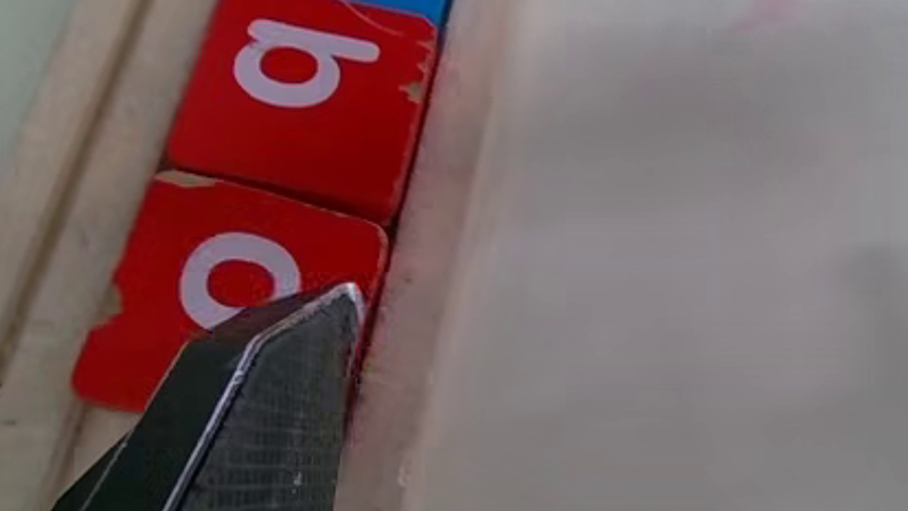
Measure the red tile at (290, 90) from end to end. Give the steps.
Physical size ≈ 3.2 cm
Edges: (198, 65), (420, 125)
Size in the image = √((420 − 198)² + (125 − 65)²) = 230 px
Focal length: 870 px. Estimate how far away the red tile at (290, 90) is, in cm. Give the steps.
Distance = focal length × physical size ÷ size in the image = 870 × 3.2 ÷ 230 = 12.1 cm
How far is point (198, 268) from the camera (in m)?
0.111
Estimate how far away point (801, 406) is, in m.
0.124
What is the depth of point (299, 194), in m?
0.118
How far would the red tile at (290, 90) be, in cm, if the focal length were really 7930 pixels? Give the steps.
Distance = focal length × physical size ÷ size in the image = 7930 × 3.2 ÷ 230 = 110.3 cm
